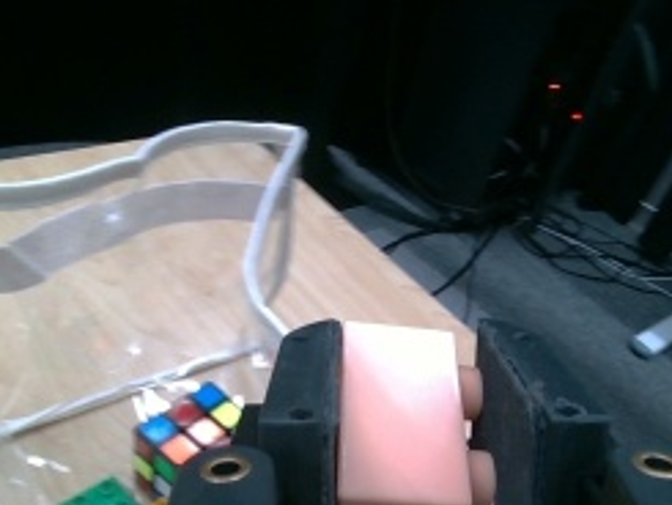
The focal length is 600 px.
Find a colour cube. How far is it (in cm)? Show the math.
Pixel: (187, 429)
Endpoints: (135, 474), (228, 398)
Size in the image = √((228 − 135)² + (474 − 398)²) = 120 px
Physical size ≈ 6.9 cm
Depth = focal length × physical size ÷ size in the image = 600 × 6.9 ÷ 120 = 34.5 cm
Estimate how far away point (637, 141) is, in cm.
202.8
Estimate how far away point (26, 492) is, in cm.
34.8
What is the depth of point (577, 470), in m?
0.074
